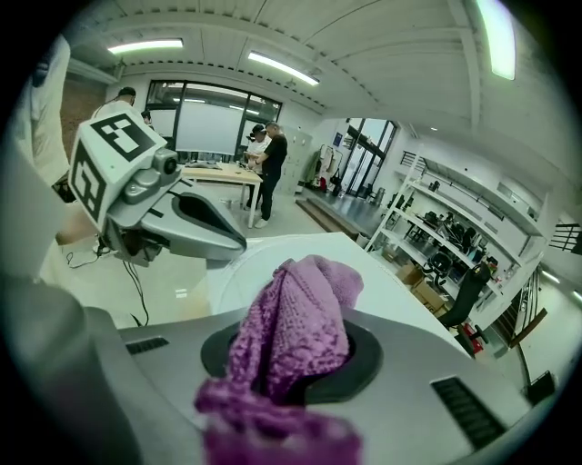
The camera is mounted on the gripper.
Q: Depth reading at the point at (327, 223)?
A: 2.84 m
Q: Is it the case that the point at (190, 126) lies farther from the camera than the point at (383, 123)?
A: no
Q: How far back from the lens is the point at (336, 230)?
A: 2.70 m
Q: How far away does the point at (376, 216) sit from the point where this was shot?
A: 4.53 m
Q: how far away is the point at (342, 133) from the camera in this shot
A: 3.96 m
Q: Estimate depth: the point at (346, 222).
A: 3.04 m
